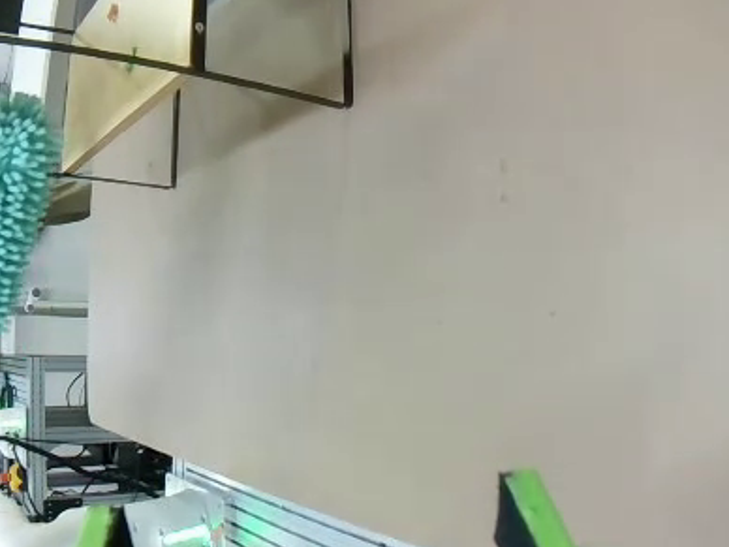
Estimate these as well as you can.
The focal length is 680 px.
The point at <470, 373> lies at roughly 48.2 cm from the camera.
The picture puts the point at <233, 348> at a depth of 75.7 cm.
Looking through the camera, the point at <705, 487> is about 33.6 cm away.
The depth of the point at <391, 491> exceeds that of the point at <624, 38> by 14.5 cm.
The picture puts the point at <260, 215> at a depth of 72.4 cm.
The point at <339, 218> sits 61.7 cm from the camera.
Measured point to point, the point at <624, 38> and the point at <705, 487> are 27.4 cm apart.
